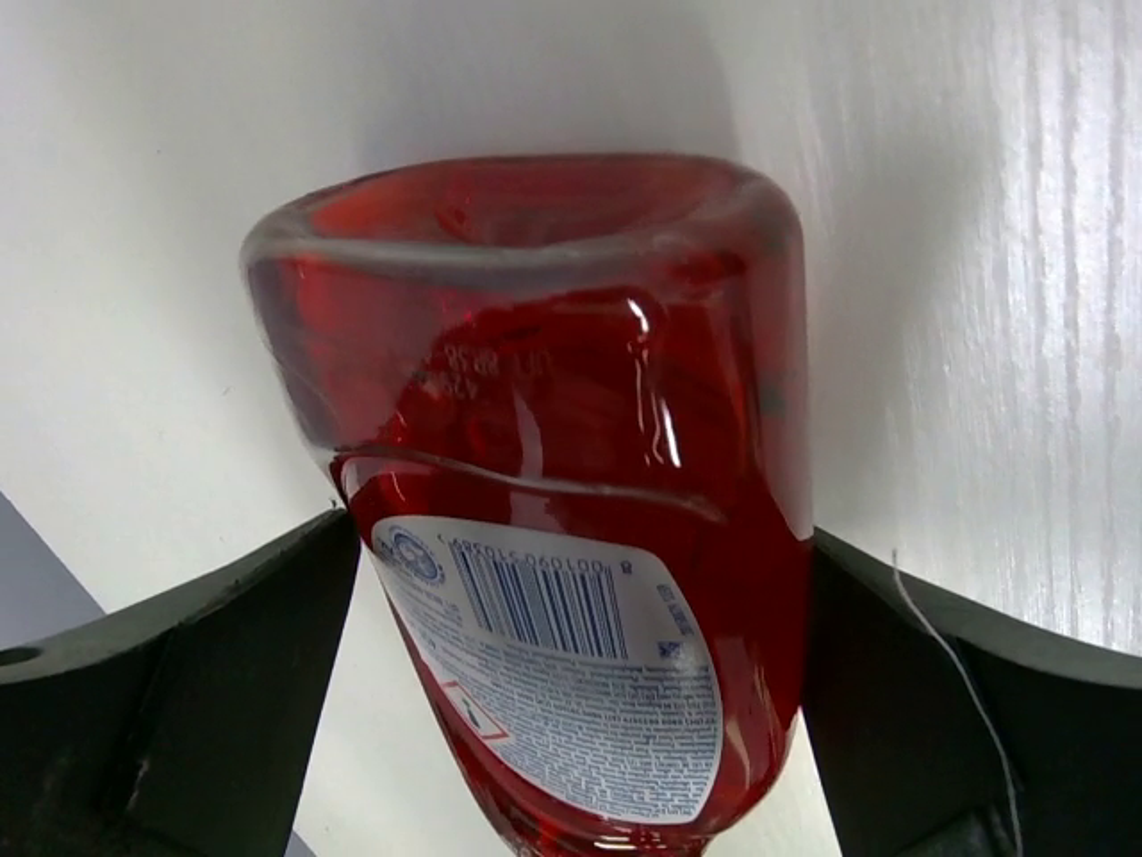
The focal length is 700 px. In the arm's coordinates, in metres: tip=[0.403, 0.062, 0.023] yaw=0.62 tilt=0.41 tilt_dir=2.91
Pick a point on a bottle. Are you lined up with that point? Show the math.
Bottle: pixel (552, 447)
Where the gripper would land: (564, 525)
Offset right in the picture ≈ 0.011 m
Offset up in the picture ≈ 0.048 m
Picture right, in the arm's axes = (cos(yaw), sin(yaw)) = (cos(0.62), sin(0.62)) = (0.814, 0.581)
Picture up, in the arm's axes = (-sin(yaw), cos(yaw)) = (-0.581, 0.814)
Move = offset right · picture right + offset up · picture up = 0.011 · (0.814, 0.581) + 0.048 · (-0.581, 0.814) = (-0.019, 0.045) m
Goal = tip + move = (0.403, 0.062) + (-0.019, 0.045) = (0.384, 0.107) m
Distance to move = √((-0.019)² + 0.045²) = 0.049 m
Lined up (within 0.02 m)? 0.049 ≥ 0.02, so no
